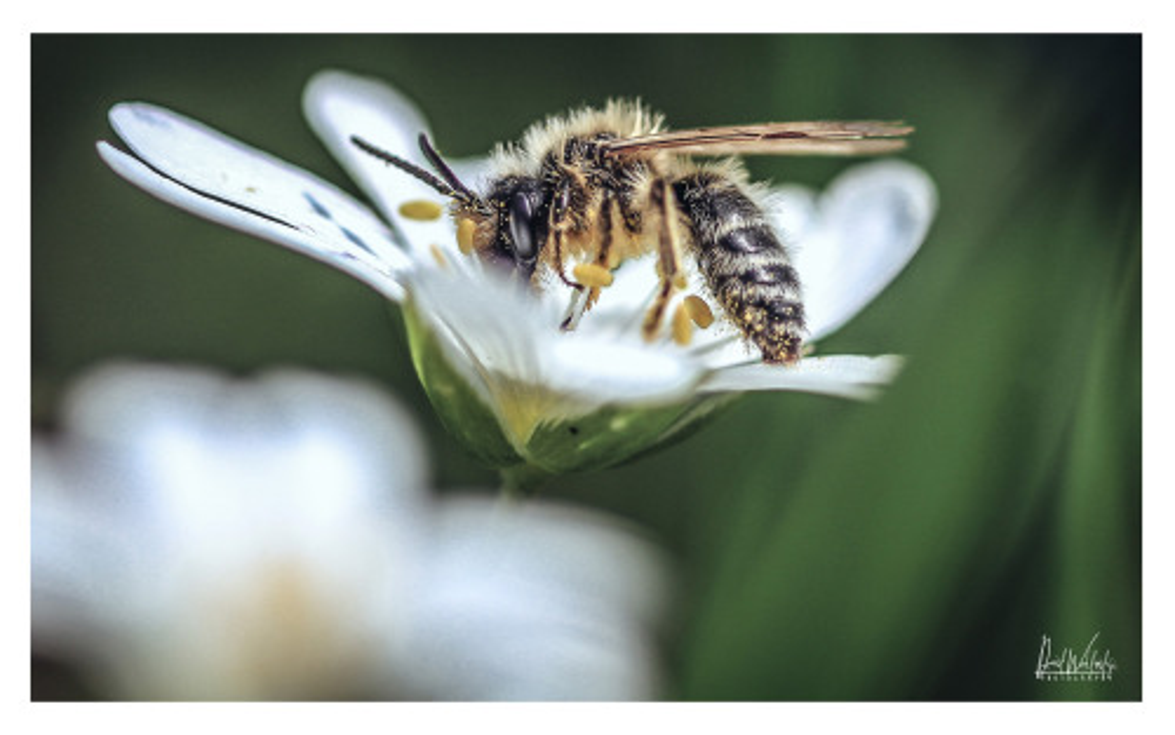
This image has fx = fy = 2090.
Q: How far into the scene is the white flower at <508, 325>, counting from the camera? I need it in cm. Digits only.
A: 5.1
Q: How far is the white petal at <252, 193> from where the picture was taken? I need it in cm. Digits only.
A: 5.5
Q: Depth of the bee from the viewer? I need it in cm. Digits only.
A: 5.7
Q: the depth at point <55, 595>? I need it in cm. Digits only.
A: 6.3
Q: Let me know whether point <426, 484> is farther from the camera than 10 cm. (Y/N)
A: N
Q: What's the as-the-crow-flies distance from the white petal at <252, 193> to the white flower at <508, 325>? I need it in cm. Digits only.
A: 0.9
Q: How far does point <955, 160> lie from the point of view of this shot? I need it in cm. Digits only.
A: 7.2
Q: Judging from the image, how far is point <55, 595> from the bee at <645, 210>? I need it in cm. Digits only.
A: 2.2
